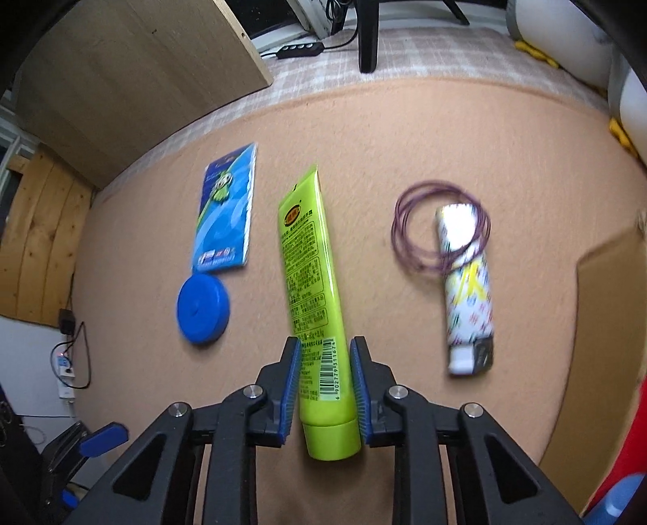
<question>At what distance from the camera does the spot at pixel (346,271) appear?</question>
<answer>It's about 13.8 cm away.</answer>
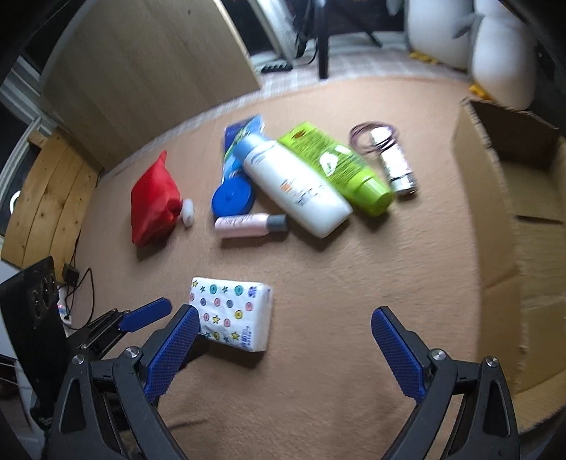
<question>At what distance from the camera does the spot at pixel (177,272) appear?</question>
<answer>It's about 23.5 cm away.</answer>
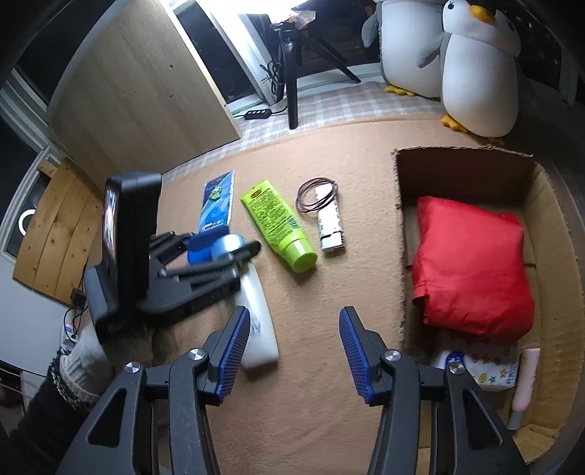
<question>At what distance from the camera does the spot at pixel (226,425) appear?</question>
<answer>It's about 18.5 cm away.</answer>
